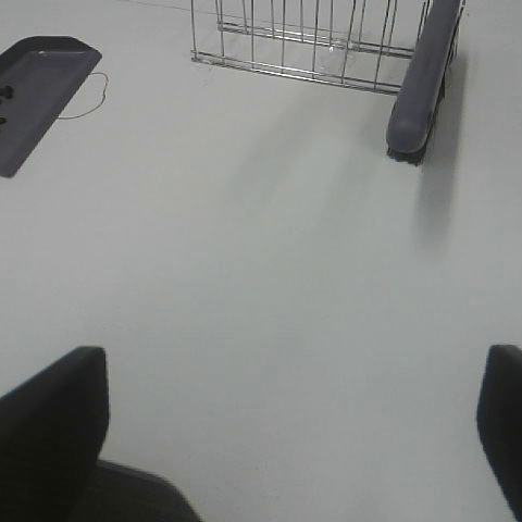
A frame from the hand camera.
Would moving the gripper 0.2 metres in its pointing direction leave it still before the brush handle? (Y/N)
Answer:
Y
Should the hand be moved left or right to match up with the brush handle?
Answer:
Right
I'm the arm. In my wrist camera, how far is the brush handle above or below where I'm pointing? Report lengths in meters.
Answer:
Up: 0.029 metres
